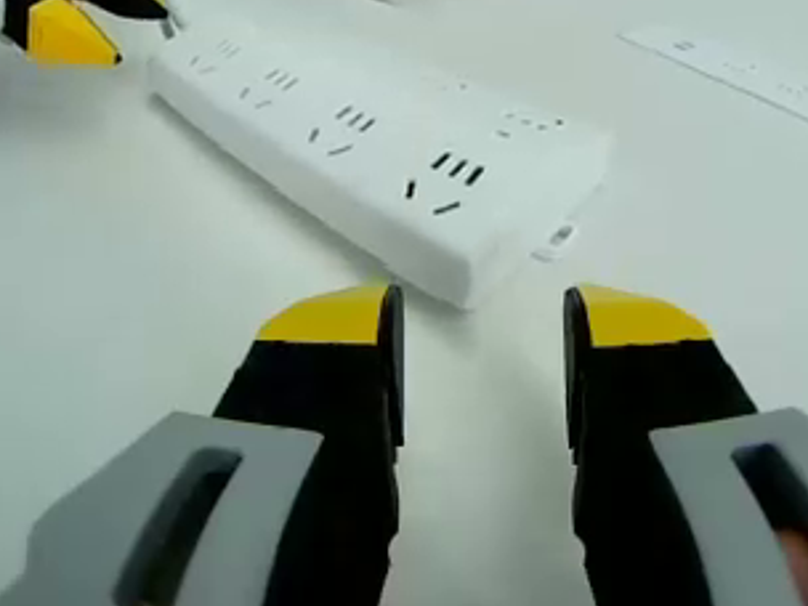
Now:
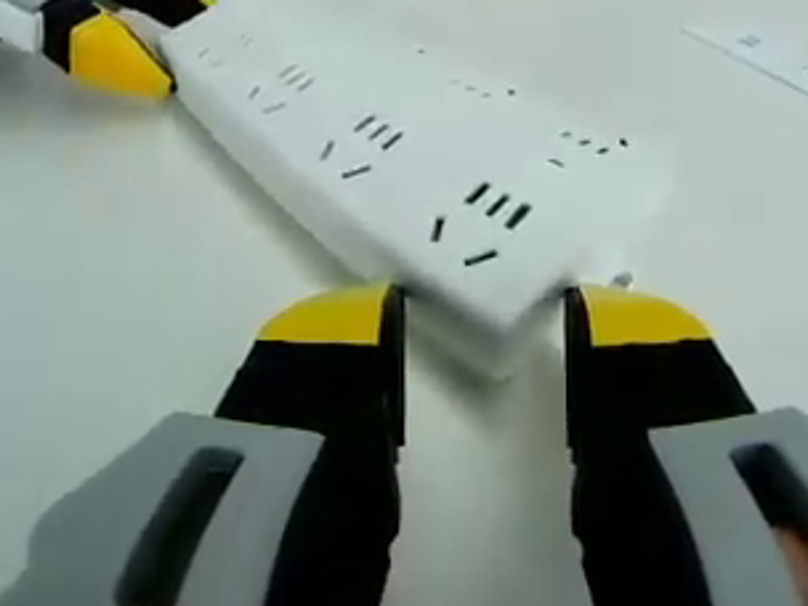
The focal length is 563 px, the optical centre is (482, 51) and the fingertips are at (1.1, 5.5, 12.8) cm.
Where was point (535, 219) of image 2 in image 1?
[489, 177]
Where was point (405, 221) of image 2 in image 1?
[382, 185]
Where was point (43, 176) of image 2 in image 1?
[37, 172]
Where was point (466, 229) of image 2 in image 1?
[433, 188]
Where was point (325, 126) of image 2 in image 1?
[310, 116]
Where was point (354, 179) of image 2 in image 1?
[338, 156]
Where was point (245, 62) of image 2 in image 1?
[234, 68]
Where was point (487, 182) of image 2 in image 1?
[448, 151]
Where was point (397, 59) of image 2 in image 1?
[367, 62]
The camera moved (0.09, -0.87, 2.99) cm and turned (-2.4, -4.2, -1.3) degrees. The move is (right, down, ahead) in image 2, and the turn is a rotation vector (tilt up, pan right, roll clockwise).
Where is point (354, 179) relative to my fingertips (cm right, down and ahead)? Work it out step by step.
In image 1: (338, 156)
Lens distortion: small
Corrected for the turn = (338, 156) rotated by (2.4, 4.2, 1.3) degrees = (380, 128)
Disparity in y = 128 - 179 = -51 px
Pixels from centre = 128 - 51 = 77 px
Depth = (focal length * move down - pixels from centre * move ahead) / disparity = (563 * (-0.87) - 77 * 2.99) / (-51) = (-489.81 - 230.23) / (-51) = -720.04 / (-51) = 14.1 cm
Right of the camera = (x - centre x) * depth / focal length = (354 - 482) * 14.1 / 563 = -3.2 cm
Down from the camera = (y - centre y) * depth / focal length = (179 - 51) * 14.1 / 563 = 3.2 cm
Offset = (right, down, depth) - fingertips = (-3.2, 3.2, 14.1) - (1.1, 5.5, 12.8) = (-4.3, -2.3, 1.3) cm
Between the fingers? no
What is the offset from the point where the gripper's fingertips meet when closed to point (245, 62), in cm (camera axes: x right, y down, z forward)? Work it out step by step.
In image 1: (234, 68)
Lens distortion: too large to triangulate
Estimated depth: about 20.6 cm
Right of the camera: about -9.2 cm
Down from the camera: about 0.4 cm
Offset = (right, down, depth) - fingertips = (-9.2, 0.4, 20.6) - (1.1, 5.5, 12.8) = (-10.3, -5.1, 7.8) cm
Between the fingers? no
